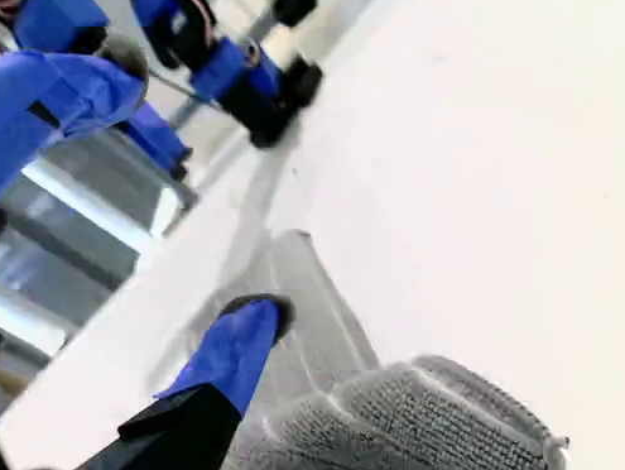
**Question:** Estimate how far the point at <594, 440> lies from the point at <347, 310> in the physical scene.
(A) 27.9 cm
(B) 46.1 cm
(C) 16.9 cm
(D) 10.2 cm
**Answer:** C

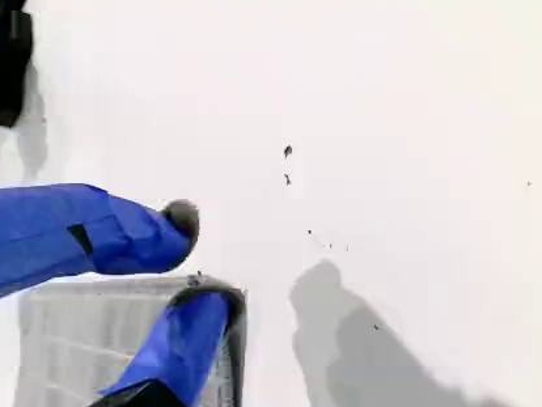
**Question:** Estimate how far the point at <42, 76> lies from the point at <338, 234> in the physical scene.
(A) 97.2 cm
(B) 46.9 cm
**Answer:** B

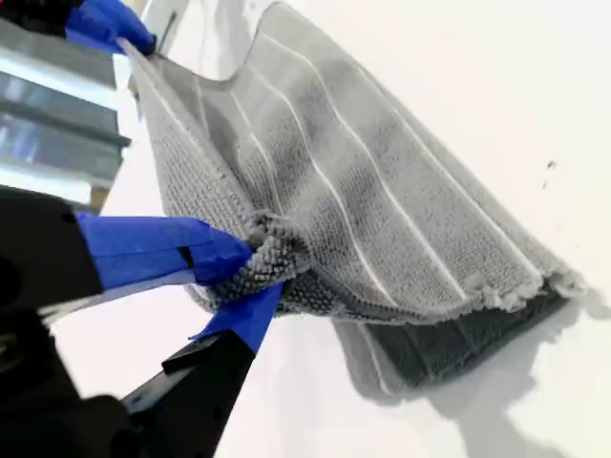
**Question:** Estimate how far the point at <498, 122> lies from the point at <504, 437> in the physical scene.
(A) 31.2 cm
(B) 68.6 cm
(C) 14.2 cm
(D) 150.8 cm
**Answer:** C

